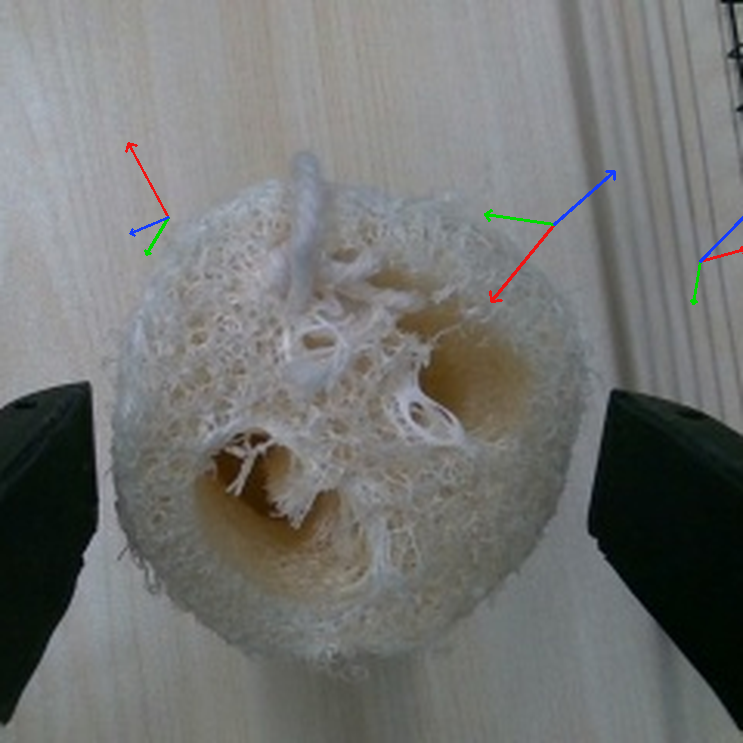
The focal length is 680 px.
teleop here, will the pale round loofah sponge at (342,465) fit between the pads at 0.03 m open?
no

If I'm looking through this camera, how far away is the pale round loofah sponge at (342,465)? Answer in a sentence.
It's about 0.083 m away.

